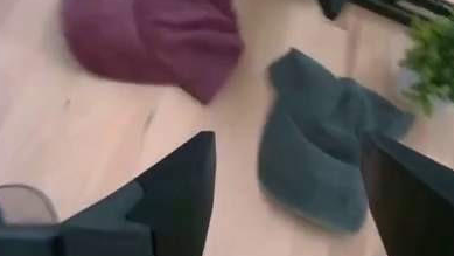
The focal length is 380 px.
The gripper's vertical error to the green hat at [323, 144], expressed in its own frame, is 158 mm down.
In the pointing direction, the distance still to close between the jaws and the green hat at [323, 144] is 297 mm.
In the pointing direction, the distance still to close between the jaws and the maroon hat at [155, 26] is 329 mm.
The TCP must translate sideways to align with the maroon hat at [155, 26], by 116 mm to the left.
